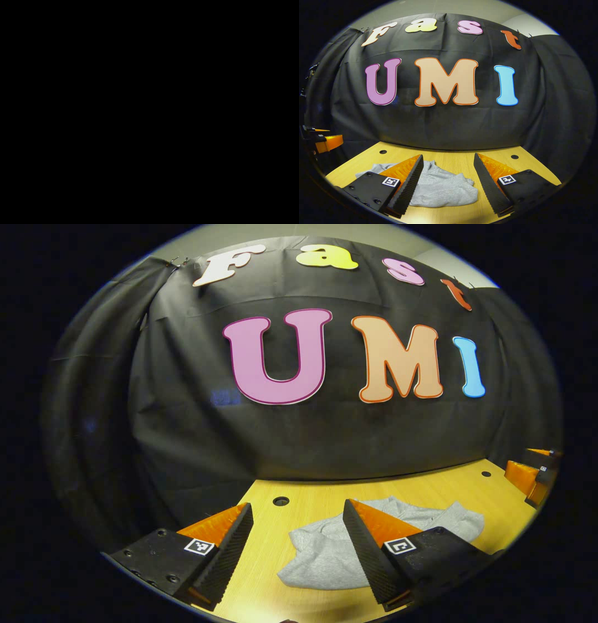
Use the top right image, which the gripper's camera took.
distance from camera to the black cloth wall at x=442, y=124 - 0.567 m.
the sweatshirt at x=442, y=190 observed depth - 0.256 m.
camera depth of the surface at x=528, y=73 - 0.569 m.
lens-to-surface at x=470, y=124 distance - 0.563 m.
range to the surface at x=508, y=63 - 0.569 m.
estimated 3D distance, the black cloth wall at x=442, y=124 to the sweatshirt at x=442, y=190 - 0.392 m.
